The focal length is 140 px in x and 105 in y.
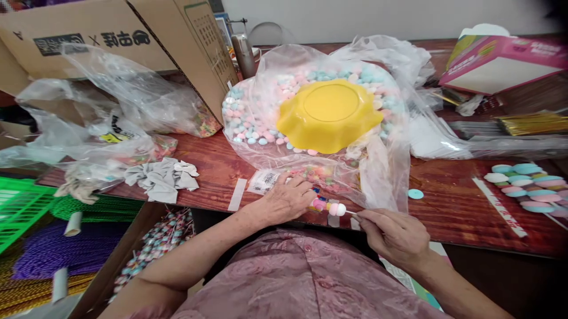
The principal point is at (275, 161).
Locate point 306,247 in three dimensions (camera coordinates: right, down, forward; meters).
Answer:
(0.056, 0.208, 0.253)

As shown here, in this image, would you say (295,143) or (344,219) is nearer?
(344,219)

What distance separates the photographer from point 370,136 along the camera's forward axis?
1.037 ft

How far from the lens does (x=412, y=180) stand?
333mm

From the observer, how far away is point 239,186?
35.7cm

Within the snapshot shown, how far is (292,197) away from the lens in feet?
0.78

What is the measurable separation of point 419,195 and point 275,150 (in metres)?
0.36

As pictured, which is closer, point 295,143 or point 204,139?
point 295,143

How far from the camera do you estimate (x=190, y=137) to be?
463mm

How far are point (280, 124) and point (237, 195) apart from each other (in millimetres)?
265

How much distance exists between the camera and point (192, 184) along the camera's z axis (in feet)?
1.17

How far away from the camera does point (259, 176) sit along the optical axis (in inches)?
14.33

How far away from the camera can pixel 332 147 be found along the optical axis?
34.3 cm

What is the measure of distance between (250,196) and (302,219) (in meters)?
0.14

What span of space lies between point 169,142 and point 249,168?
27.2 centimetres

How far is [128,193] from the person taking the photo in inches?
15.02

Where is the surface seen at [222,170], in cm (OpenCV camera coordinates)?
(-14.8, 3.3, 38.9)

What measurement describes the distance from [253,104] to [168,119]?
221mm

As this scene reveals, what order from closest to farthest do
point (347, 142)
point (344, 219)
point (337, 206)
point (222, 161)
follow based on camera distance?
1. point (337, 206)
2. point (344, 219)
3. point (347, 142)
4. point (222, 161)

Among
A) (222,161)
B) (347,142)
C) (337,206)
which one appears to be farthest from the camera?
(222,161)

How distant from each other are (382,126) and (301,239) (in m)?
0.39

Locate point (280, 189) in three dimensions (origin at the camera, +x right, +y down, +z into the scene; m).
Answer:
(0.009, 0.070, 0.260)

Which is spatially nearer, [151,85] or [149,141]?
[151,85]
